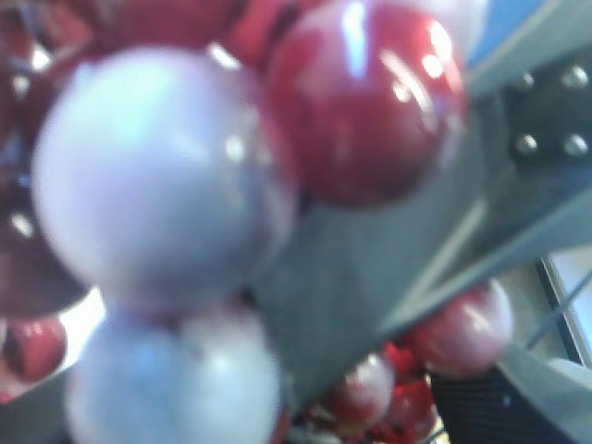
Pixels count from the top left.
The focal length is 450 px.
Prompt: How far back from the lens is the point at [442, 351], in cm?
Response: Around 8.6 centimetres.

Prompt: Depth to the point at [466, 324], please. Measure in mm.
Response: 85 millimetres from the camera.

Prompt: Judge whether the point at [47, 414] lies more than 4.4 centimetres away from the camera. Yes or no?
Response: yes

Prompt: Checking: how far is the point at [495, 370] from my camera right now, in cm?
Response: Close to 8.5 centimetres.

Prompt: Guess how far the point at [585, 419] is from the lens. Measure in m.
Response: Roughly 0.067 metres.

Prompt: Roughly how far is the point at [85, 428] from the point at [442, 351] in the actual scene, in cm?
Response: Somewhere around 6.1 centimetres.

